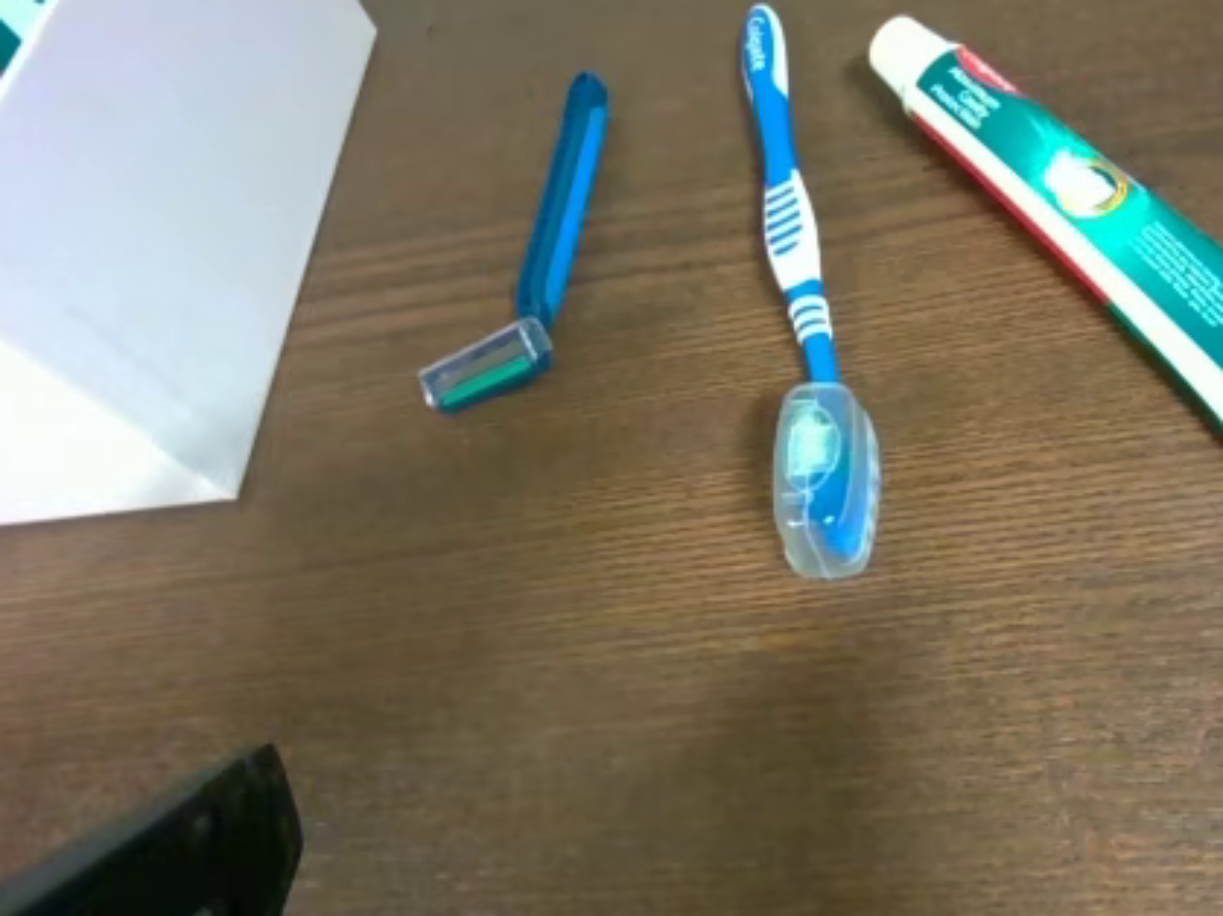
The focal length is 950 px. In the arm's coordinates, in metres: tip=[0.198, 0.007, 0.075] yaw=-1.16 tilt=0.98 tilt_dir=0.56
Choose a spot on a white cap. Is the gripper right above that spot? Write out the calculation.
White cap: at (906, 48)
Going straight down, the gripper lands at: (850, 891)
Gap right in the picture ~ 0.025 m
Gap up in the picture ~ 0.196 m
Picture right, in the arm's axes = (cos(yaw), sin(yaw)) = (cos(-1.16), sin(-1.16)) = (0.399, -0.917)
Picture up, in the arm's axes = (-sin(yaw), cos(yaw)) = (0.917, 0.399)
Move = gap right * picture right + gap up * picture up = 0.025 * (0.399, -0.917) + 0.196 * (0.917, 0.399) = (0.190, 0.055) m
New position = tip + move = (0.198, 0.007) + (0.190, 0.055) = (0.388, 0.062) m
Length of the move = sqrt(0.190**2 + 0.055**2) = 0.198 m
Lined up (within 0.02 m)? 0.198 >= 0.02, so no
